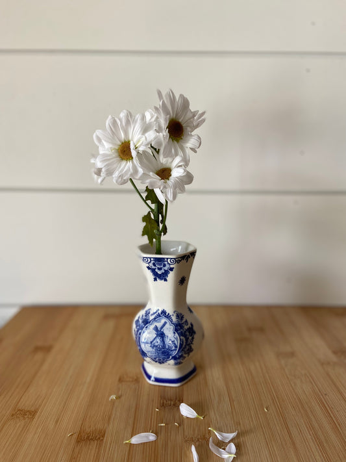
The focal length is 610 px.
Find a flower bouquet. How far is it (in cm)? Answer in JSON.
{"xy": [171, 261], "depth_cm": 53.2}
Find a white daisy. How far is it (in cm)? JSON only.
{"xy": [123, 146], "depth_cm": 51.5}
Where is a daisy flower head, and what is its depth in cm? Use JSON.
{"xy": [176, 127], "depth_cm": 52.2}
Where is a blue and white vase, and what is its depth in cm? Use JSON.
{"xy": [167, 316], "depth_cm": 54.8}
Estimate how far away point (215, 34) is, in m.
0.672
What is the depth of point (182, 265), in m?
0.538
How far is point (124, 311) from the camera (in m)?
0.726
